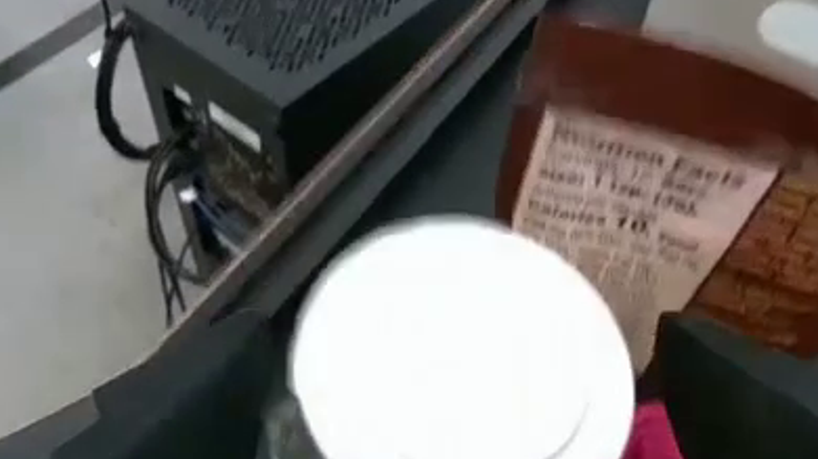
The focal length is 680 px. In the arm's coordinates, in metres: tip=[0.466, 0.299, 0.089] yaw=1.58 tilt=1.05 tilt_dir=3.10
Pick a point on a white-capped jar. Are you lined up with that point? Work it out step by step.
White-capped jar: pixel (462, 378)
Going straight down, the gripper lands at: (462, 351)
Error right in the image ≈ -0.003 m
Error up in the image ≈ -0.013 m
Image right, in the arm's axes = (cos(yaw), sin(yaw)) = (cos(1.58), sin(1.58)) = (-0.009, 1.000)
Image up, in the arm's axes = (-sin(yaw), cos(yaw)) = (-1.000, -0.009)
Move = error right * image right + error up * image up = -0.003 * (-0.009, 1.000) + (-0.013) * (-1.000, -0.009) = (0.013, -0.003) m
New position = tip + move = (0.466, 0.299) + (0.013, -0.003) = (0.479, 0.296) m
Length of the move = sqrt(0.013^2 + (-0.003)^2) = 0.013 m
Lined up (within 0.02 m)? 0.013 < 0.02, so yes
